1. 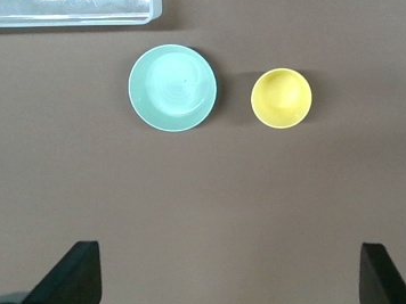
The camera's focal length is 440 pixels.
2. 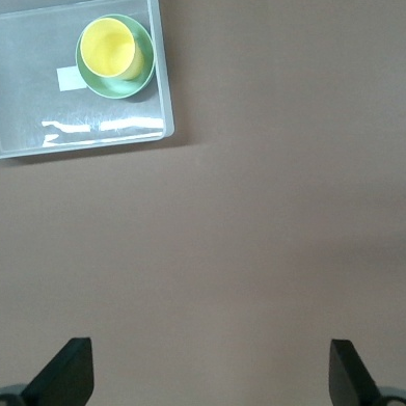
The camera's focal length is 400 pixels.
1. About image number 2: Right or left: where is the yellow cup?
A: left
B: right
A
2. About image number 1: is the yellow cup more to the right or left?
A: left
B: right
B
